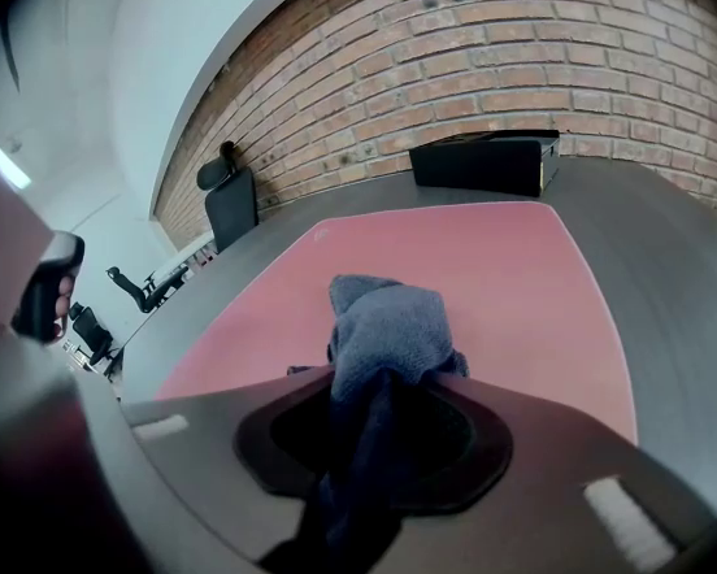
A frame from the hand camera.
- Give me the depth of the dark blue cloth at (x=385, y=329).
- 9.0cm
- Who is nearer to the camera, the spot at pixel (x=231, y=249) or the spot at pixel (x=334, y=385)?
- The spot at pixel (x=334, y=385)
- Need depth of the spot at pixel (x=450, y=365) from the camera.
- 9.6cm
- how far the spot at pixel (x=494, y=374) from the dark blue cloth at (x=385, y=329)
- 6.9cm
- Looking at this photo, is the spot at pixel (x=218, y=185) or the spot at pixel (x=435, y=127) farther from where the picture was taken?
- The spot at pixel (x=218, y=185)
- Let me check the distance from the spot at pixel (x=450, y=365) to the spot at pixel (x=540, y=243).
- 15.4cm
- I need to know which of the spot at pixel (x=494, y=374) and the spot at pixel (x=540, y=243) is farther from the camera.
- The spot at pixel (x=540, y=243)
